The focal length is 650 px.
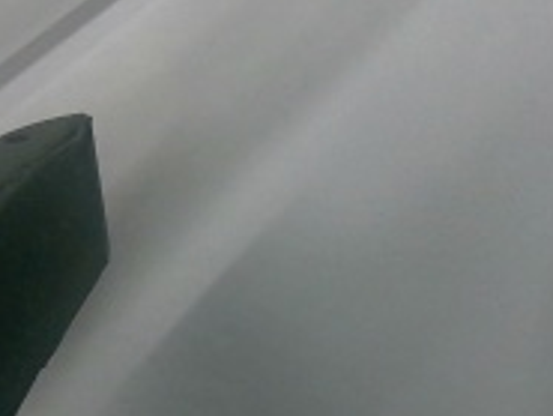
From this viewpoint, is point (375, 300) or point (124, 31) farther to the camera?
point (124, 31)

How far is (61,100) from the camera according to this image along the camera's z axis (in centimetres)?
14.2

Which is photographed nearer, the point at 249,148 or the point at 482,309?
the point at 482,309

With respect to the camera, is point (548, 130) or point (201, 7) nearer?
point (548, 130)

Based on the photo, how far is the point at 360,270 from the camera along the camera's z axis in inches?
4.39

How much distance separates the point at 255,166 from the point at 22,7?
64 millimetres

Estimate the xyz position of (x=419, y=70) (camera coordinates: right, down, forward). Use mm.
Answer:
(29, -28, 127)

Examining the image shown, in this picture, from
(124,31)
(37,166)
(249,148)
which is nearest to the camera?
(37,166)

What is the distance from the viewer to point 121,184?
0.130 meters

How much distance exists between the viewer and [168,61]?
0.463 ft

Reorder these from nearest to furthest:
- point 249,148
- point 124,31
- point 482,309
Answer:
point 482,309
point 249,148
point 124,31

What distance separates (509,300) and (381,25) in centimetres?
6.3

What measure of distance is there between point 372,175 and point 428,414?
43mm

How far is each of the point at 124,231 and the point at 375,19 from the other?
0.067 meters

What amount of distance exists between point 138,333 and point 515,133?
76mm

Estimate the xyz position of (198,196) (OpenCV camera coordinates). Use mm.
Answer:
(-14, -2, 125)

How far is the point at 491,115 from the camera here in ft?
0.390

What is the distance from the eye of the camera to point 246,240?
11.9 cm

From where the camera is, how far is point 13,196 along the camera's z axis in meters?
0.076

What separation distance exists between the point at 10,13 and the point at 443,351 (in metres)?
0.112

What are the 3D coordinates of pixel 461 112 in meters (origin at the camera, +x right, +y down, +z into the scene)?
(0.036, -0.018, 0.121)

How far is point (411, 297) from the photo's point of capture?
0.353ft

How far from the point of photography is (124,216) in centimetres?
12.7
